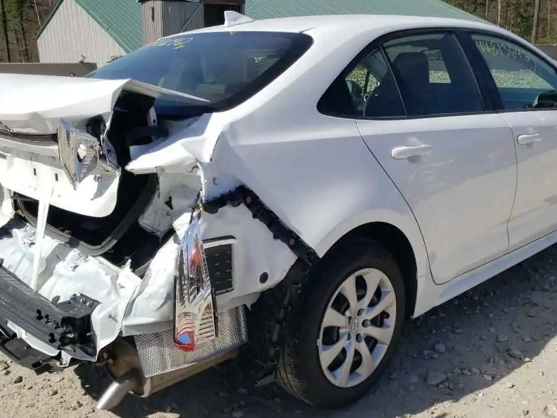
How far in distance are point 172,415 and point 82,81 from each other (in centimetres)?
158

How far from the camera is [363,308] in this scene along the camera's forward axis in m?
2.63

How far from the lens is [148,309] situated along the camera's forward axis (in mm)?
1996

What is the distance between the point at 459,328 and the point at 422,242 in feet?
3.14

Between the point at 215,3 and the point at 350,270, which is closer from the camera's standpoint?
the point at 350,270

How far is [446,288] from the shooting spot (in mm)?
3065

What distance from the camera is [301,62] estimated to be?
250 centimetres

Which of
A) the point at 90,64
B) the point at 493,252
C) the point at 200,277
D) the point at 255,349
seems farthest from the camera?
the point at 90,64

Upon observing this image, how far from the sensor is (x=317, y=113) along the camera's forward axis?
243 centimetres

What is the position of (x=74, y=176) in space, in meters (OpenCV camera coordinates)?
(-0.77, -0.12, 2.18)

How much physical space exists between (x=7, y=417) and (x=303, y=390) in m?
1.42

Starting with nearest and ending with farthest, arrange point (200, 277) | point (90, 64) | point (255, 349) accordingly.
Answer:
point (200, 277) → point (255, 349) → point (90, 64)

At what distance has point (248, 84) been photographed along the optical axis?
2.41 metres

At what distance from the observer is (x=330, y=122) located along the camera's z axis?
8.04 feet

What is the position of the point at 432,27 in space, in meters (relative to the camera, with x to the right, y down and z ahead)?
(0.86, -1.01, 3.14)

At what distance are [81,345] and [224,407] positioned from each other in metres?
0.94

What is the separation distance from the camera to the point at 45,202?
7.85 ft

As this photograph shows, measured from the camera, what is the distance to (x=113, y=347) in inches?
85.0

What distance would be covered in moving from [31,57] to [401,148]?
58.4 m

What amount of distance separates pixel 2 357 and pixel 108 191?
1.69 metres

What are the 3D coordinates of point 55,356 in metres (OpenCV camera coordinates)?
(-0.88, 0.58, 2.30)

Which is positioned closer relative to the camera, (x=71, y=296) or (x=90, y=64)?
(x=71, y=296)
